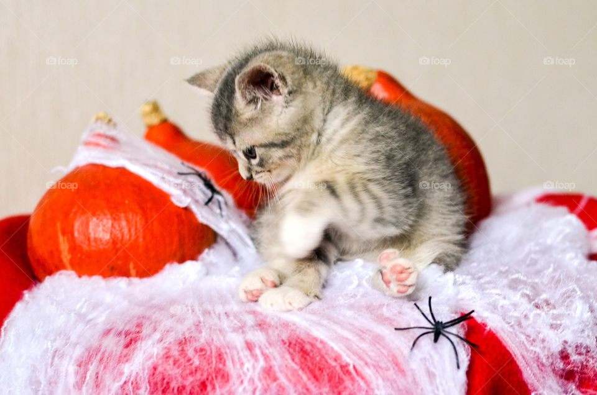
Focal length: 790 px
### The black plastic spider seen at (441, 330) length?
approx. 1.8 inches

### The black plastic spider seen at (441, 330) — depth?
approx. 16.3 inches

